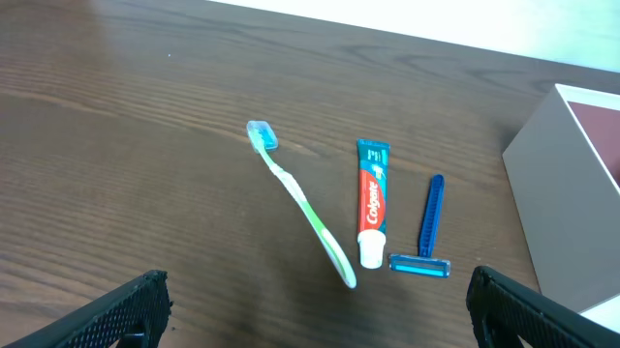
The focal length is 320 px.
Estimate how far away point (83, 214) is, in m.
0.250
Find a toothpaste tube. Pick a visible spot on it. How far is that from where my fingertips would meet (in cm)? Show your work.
Where the fingertips would meet: pixel (309, 285), depth ≈ 9.5 cm
Toothpaste tube: pixel (373, 150), depth ≈ 31.8 cm
Forward = object depth - fingertip depth = 31.8 - 9.5 = 22.3 cm
Right of the fingertips ≈ 6.2 cm
Down from the fingertips ≈ -5.8 cm
Straight-line distance = √(forward² + right² + down²) = √(22.3² + 6.2² + (-5.8)²) = 23.9 cm
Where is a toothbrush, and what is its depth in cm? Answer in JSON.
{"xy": [263, 139], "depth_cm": 31.7}
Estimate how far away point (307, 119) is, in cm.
36.1
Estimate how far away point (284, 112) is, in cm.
36.6
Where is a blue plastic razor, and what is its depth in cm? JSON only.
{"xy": [420, 265], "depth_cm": 24.2}
